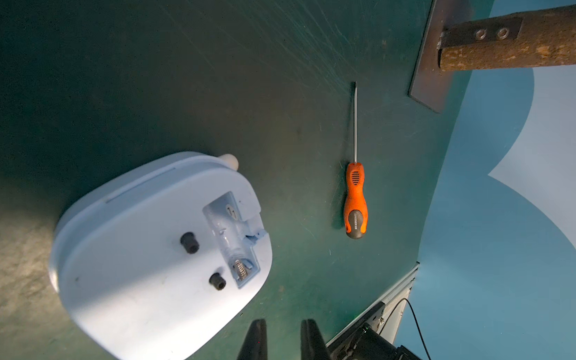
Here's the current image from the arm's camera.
From where the picture was taken, the surface at x=337, y=78 is about 20.3 centimeters away.
Looking through the camera, the surface at x=375, y=342 is about 39.4 centimeters away.
In this image, the depth of the surface at x=71, y=169 is roughly 10.3 centimeters.
The depth of the surface at x=521, y=83 exceeds that of the surface at x=133, y=55 by 32.1 centimeters.
Checking the surface at x=469, y=50 against the surface at x=193, y=19, the farther from the camera turns out to be the surface at x=469, y=50.
